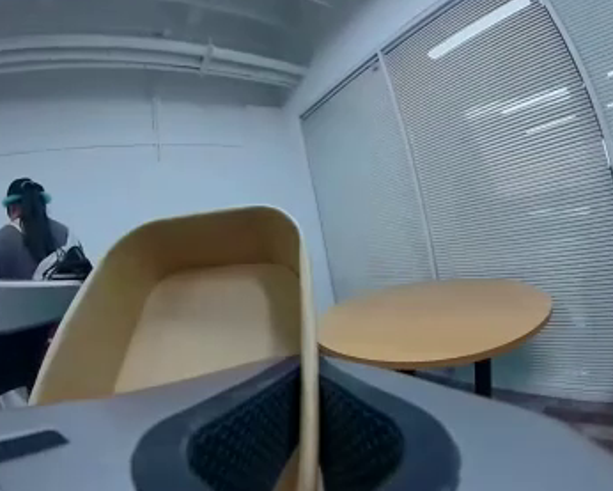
Figure out whether the surface at <532, 206> or the surface at <186, 187> is nearer the camera.
surface at <532, 206>
Figure out whether the surface at <512, 226> or the surface at <342, 277> is nearer the camera.
surface at <512, 226>
Figure out whether the surface at <140, 71> or the surface at <273, 422> is nearer the camera.
surface at <273, 422>
please estimate depth for the surface at <123, 78>
Report lengths in feet.
6.6
How far off is the surface at <273, 422> from the surface at <186, 187>? Report lengths in feet.
7.9
